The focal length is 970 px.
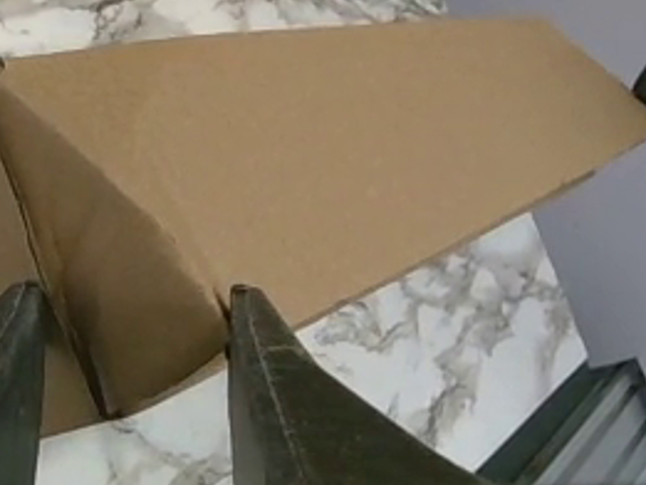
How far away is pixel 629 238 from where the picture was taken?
0.81 metres

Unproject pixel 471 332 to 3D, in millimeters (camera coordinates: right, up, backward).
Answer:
(94, -58, -653)

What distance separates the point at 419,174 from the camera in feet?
0.71

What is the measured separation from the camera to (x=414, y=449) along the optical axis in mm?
89

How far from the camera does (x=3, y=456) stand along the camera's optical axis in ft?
0.34

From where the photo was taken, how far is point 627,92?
355 millimetres

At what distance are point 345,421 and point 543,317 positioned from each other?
676 mm

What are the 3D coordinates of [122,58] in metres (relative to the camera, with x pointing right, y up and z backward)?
(-0.035, 0.032, -0.166)

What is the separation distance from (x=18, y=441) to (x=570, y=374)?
2.251 ft

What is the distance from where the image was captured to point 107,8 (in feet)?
1.48

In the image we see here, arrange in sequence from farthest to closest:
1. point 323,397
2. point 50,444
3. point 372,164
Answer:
1. point 50,444
2. point 372,164
3. point 323,397

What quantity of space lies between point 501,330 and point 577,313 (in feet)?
0.59

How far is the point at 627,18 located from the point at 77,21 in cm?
48.6

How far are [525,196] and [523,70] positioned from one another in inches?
2.74

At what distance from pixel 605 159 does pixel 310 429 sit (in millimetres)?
225

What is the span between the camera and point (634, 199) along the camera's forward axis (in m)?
0.80

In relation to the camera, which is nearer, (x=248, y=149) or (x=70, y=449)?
(x=248, y=149)

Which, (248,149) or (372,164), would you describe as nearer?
(248,149)

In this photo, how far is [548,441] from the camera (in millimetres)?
697

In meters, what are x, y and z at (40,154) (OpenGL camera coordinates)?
(-0.043, 0.013, -0.145)

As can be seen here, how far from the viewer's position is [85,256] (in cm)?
14.6

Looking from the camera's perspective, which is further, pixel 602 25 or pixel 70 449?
pixel 602 25

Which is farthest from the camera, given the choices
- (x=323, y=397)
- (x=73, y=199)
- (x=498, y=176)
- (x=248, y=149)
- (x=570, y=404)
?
(x=570, y=404)
